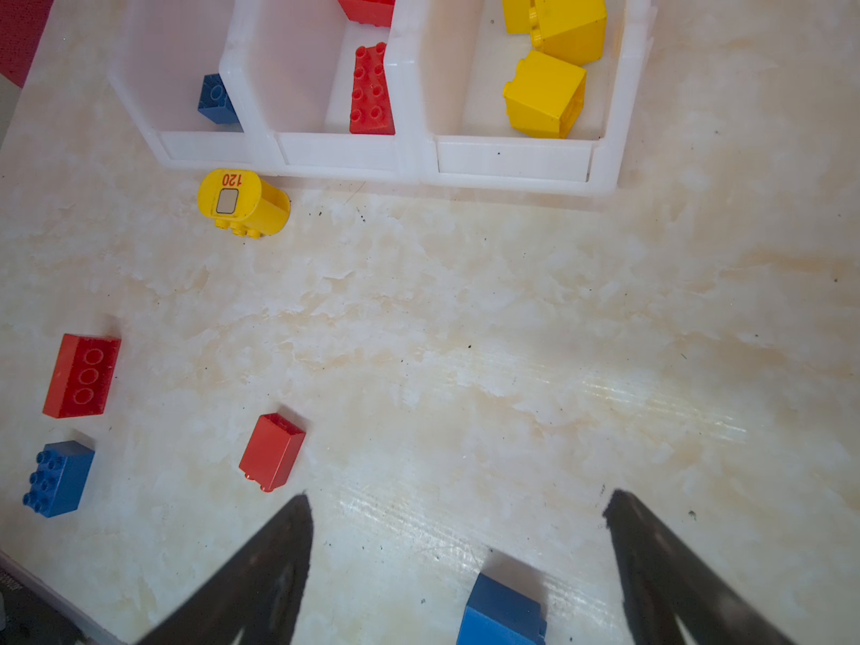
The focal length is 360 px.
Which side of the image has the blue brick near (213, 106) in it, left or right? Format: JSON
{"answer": "left"}
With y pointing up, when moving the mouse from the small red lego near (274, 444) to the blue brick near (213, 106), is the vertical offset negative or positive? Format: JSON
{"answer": "positive"}
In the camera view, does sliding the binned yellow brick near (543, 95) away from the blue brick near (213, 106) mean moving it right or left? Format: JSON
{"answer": "right"}
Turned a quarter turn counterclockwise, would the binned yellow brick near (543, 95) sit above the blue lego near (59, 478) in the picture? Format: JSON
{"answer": "yes"}
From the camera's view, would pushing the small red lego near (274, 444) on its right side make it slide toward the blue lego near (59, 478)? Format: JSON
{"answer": "yes"}
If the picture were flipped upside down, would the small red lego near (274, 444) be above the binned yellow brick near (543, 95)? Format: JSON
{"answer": "yes"}
